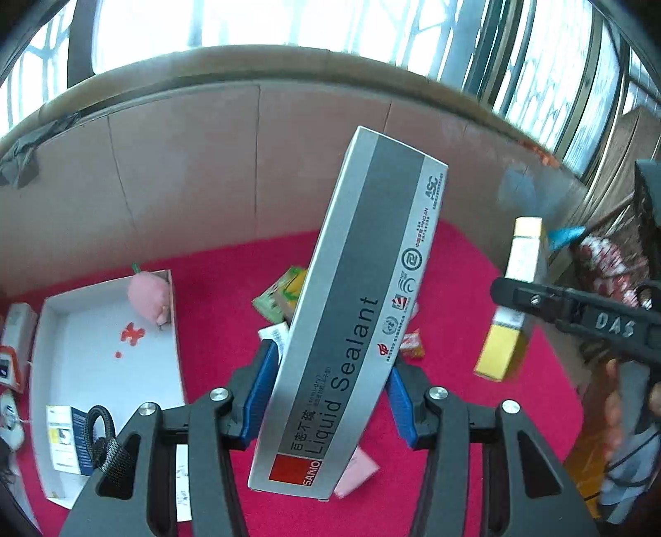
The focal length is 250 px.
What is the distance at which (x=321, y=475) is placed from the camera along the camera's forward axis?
0.092m

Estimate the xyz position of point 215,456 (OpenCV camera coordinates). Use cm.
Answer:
(-2.9, 4.6, 4.9)

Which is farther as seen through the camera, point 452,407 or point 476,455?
point 476,455

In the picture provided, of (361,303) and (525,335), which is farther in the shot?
(525,335)

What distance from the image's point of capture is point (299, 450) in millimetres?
90

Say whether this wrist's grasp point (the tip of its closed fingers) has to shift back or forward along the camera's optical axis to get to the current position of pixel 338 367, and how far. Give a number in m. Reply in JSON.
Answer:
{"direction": "back", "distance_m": 0.041}

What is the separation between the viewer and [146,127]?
0.209 m

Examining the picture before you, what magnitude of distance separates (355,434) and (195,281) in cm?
33.0

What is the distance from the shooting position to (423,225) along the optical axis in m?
0.091

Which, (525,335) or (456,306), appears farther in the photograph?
(456,306)

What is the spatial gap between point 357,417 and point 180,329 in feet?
0.930

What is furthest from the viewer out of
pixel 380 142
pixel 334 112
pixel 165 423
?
pixel 334 112

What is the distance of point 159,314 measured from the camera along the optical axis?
0.263 metres

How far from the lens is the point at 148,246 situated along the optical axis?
32.9cm

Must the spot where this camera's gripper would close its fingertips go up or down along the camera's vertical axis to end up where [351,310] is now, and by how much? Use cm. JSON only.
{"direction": "up", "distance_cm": 2.3}

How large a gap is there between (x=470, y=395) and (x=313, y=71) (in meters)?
0.510

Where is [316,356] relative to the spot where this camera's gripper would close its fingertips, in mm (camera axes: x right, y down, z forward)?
(-4, -6, -42)

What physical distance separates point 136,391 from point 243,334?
16.4cm

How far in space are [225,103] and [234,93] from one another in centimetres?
1.7

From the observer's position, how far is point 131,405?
204 mm

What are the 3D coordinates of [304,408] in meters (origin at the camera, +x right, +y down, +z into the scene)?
(-0.009, 0.051, 0.089)

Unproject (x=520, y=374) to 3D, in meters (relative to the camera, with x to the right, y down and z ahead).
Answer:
(0.315, 0.159, 0.308)

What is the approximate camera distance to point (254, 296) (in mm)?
342

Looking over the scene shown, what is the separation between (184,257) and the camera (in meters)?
0.367

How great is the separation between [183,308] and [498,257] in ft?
3.780

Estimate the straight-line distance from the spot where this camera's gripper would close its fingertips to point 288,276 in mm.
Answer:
241

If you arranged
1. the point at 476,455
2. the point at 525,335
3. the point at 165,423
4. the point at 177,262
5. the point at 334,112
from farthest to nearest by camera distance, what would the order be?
the point at 177,262 → the point at 334,112 → the point at 476,455 → the point at 525,335 → the point at 165,423
